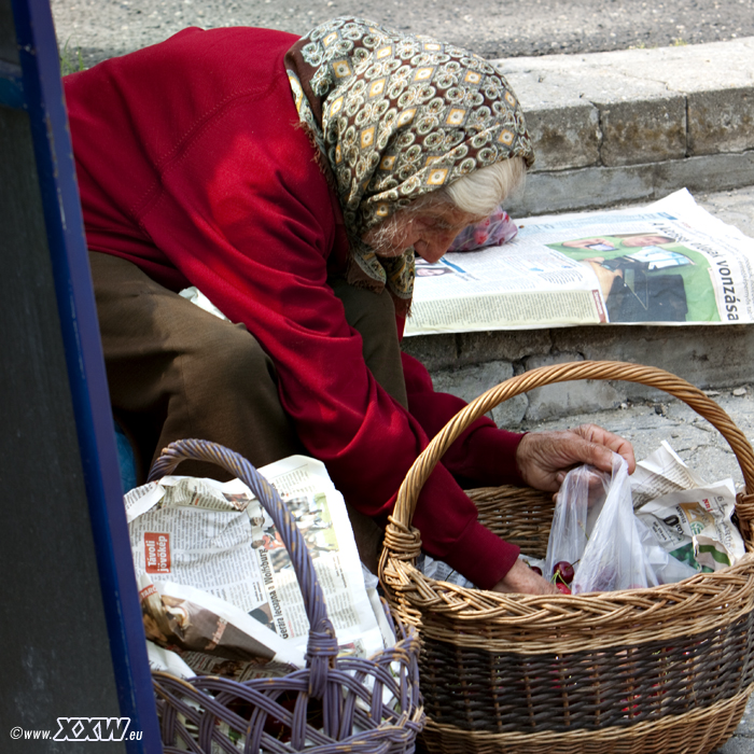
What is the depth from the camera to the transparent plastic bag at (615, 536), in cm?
413.5
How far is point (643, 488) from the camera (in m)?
4.191
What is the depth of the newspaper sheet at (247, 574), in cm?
392.5
